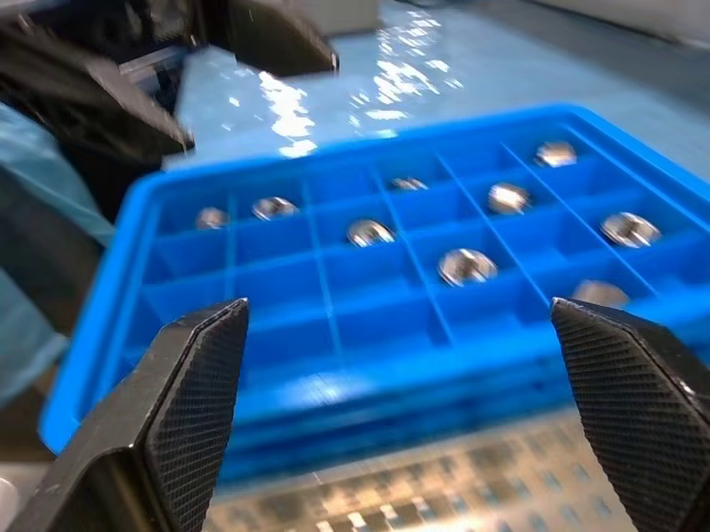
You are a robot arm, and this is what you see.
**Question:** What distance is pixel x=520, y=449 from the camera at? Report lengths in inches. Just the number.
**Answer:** 7.9

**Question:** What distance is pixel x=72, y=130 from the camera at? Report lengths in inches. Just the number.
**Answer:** 5.3

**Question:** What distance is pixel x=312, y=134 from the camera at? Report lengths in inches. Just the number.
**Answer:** 20.0

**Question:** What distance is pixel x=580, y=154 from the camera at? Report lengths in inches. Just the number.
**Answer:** 13.1

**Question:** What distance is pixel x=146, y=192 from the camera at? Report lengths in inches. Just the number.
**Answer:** 12.8

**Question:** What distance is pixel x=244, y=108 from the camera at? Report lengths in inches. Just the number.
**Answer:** 23.6

